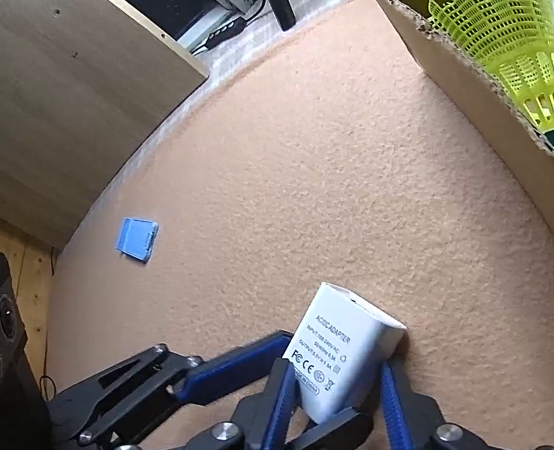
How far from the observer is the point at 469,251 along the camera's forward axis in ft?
0.37

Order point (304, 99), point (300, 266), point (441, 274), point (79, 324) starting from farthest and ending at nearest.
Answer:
1. point (79, 324)
2. point (304, 99)
3. point (300, 266)
4. point (441, 274)

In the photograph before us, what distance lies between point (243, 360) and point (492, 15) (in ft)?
0.55

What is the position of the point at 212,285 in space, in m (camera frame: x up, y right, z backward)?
(-0.037, -0.042, -0.211)

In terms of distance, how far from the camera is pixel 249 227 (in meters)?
0.20

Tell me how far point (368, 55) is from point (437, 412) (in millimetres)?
198

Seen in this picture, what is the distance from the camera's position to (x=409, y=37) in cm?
11.7

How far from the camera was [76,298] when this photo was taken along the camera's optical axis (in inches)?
18.01

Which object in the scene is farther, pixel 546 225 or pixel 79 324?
pixel 79 324

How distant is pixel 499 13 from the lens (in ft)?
0.26

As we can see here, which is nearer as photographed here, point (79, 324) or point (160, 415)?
point (160, 415)

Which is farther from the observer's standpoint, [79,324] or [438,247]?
[79,324]

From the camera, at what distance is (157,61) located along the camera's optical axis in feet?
1.08

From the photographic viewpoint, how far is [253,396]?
94 millimetres

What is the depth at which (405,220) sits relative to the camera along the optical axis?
0.14 meters

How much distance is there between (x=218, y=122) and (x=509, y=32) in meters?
0.24

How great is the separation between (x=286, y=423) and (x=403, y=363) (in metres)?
0.06

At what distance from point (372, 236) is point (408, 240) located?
0.058ft

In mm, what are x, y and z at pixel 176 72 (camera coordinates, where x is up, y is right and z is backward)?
(175, -118, -343)

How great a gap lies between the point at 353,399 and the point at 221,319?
108 mm

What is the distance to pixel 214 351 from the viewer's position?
192mm

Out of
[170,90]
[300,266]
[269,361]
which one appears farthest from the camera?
[170,90]

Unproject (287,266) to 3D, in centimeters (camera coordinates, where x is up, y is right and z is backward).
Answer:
(-2.1, 0.5, -17.3)
